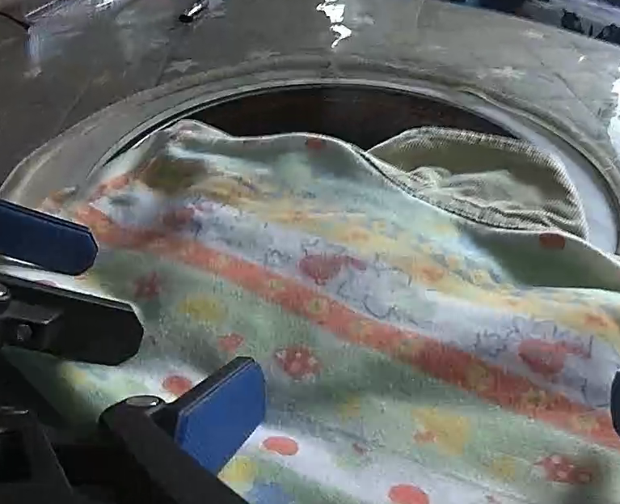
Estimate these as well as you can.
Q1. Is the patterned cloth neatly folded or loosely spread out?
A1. The patterned cloth is loosely spread out.

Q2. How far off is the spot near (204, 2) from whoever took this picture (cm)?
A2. 52.2

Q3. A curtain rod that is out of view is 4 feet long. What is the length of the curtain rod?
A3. 4 feet

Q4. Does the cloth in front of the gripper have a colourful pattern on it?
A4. Yes, it does.

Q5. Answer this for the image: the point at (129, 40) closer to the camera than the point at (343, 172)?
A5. No

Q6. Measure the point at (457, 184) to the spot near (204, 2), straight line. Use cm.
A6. 37.5

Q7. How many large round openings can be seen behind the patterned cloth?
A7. There is one large round opening.

